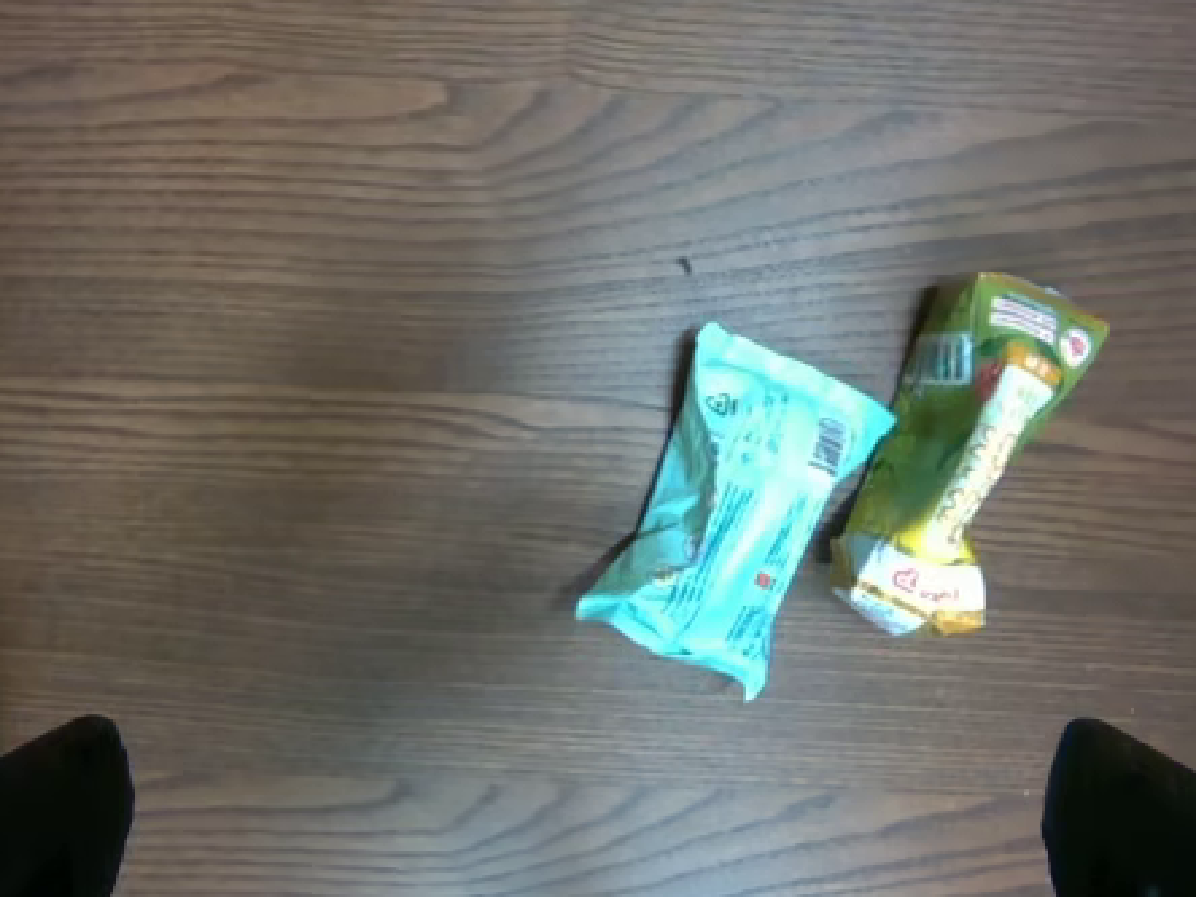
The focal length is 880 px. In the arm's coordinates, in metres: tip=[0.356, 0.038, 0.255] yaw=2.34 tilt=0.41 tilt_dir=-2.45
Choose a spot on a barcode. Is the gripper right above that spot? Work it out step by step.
Barcode: pixel (831, 429)
Going straight down, the gripper lands at: (550, 508)
Error right in the picture: about 0.106 m
Error up in the picture: about 0.033 m
Picture right, in the arm's axes = (cos(yaw), sin(yaw)) = (cos(2.34), sin(2.34)) = (-0.696, 0.718)
Picture up, in the arm's axes = (-sin(yaw), cos(yaw)) = (-0.718, -0.696)
Move = error right * picture right + error up * picture up = 0.106 * (-0.696, 0.718) + 0.033 * (-0.718, -0.696) = (-0.097, 0.053) m
Goal = tip + move = (0.356, 0.038) + (-0.097, 0.053) = (0.259, 0.091) m
Distance to move = sqrt((-0.097)^2 + 0.053^2) = 0.111 m
Lined up (within 0.02 m)? 0.111 >= 0.02, so no
